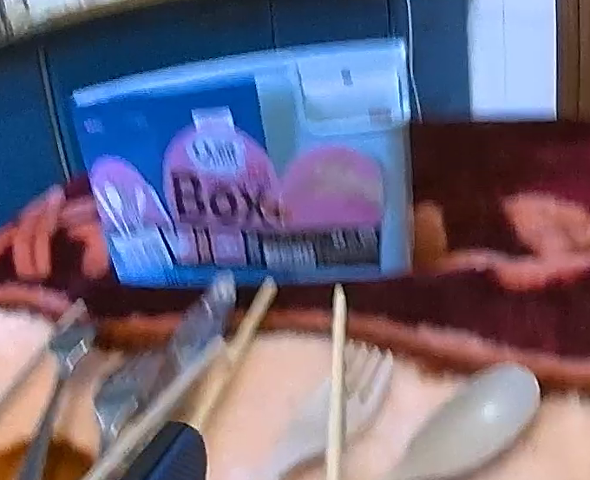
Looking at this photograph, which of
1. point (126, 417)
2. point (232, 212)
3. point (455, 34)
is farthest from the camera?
point (455, 34)

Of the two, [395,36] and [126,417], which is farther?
[395,36]

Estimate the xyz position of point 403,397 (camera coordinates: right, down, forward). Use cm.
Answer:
(3.9, 5.9, 18.8)

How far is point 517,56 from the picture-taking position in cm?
142.6

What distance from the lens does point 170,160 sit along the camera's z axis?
0.872 ft

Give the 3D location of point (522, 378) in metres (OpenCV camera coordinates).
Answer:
(0.077, 0.048, 0.166)

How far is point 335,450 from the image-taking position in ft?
0.552

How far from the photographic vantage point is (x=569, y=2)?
123.4cm

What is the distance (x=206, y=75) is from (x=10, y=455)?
0.194m

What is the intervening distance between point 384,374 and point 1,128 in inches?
28.96

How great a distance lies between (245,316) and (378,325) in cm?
6.7

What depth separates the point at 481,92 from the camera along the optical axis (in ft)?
5.134

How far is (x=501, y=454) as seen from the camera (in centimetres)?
15.4

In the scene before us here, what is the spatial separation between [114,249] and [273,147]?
0.131m

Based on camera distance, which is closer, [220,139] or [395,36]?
[220,139]

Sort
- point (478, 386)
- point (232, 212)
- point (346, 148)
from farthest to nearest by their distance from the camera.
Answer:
point (232, 212) → point (346, 148) → point (478, 386)

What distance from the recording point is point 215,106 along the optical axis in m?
0.245

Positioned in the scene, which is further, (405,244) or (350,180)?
(405,244)

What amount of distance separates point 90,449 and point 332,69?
0.232m

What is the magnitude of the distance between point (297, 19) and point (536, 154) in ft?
2.559

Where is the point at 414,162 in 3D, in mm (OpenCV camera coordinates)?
(95, -63, 419)

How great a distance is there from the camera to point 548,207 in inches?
12.10

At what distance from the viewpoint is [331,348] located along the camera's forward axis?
0.222m
